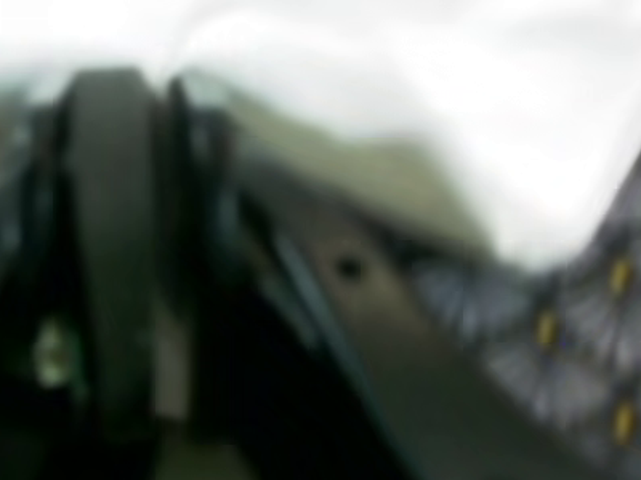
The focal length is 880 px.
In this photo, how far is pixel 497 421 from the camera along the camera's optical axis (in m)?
0.068

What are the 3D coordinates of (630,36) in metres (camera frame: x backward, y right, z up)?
(-0.288, 0.092, 0.063)

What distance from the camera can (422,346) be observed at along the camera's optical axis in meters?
0.075

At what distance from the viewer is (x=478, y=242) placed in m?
0.259

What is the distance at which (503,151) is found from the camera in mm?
265

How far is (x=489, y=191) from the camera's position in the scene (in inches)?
10.21

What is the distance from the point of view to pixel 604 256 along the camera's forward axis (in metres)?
0.263

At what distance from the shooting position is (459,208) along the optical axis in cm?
25.7

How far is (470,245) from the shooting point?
10.20 inches

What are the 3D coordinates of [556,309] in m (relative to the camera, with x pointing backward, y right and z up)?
(-0.257, 0.062, -0.019)

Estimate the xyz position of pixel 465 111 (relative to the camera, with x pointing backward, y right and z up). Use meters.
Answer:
(-0.265, 0.040, 0.038)

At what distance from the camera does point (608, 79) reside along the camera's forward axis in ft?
0.921
